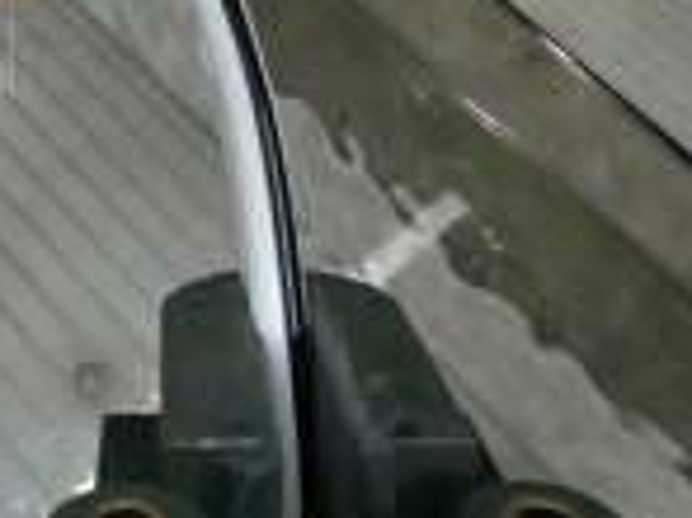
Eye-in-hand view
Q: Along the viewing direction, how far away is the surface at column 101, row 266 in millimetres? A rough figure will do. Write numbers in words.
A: Two hundred fifty-six millimetres.
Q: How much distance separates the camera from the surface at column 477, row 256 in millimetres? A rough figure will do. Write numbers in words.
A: Two hundred forty-nine millimetres.
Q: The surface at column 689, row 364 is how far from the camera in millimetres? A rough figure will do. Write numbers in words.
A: Two hundred sixteen millimetres.
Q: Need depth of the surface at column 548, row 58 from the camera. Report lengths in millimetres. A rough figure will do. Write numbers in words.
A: Two hundred thirty-four millimetres.
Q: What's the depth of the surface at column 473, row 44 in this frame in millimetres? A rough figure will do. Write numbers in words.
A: Two hundred forty-six millimetres.
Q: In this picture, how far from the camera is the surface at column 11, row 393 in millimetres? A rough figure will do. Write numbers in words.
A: Two hundred thirty-two millimetres.
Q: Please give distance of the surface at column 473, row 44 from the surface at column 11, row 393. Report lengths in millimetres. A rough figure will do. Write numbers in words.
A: One hundred thirty-five millimetres.
